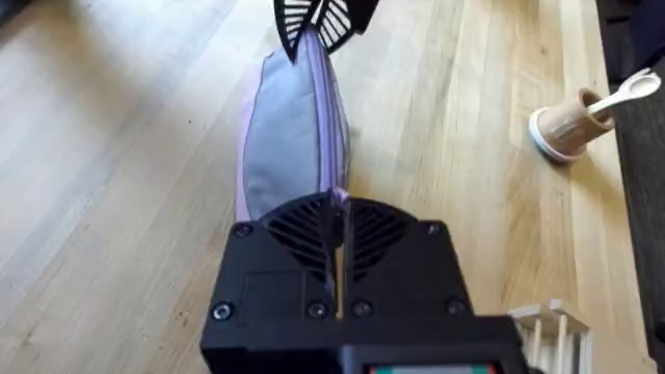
Of point (x=17, y=109) and point (x=165, y=62), the one with the larger depth is point (x=165, y=62).
From the viewpoint of this photo, point (x=34, y=276) is 26 centimeters away.
From the viewpoint of this photo, point (x=44, y=311) is 25 centimeters away.
The vector from point (x=49, y=152) to point (x=17, y=109) has a length of 5 centimeters.
In this image, the depth of point (x=431, y=144) is roughly 43 centimeters.
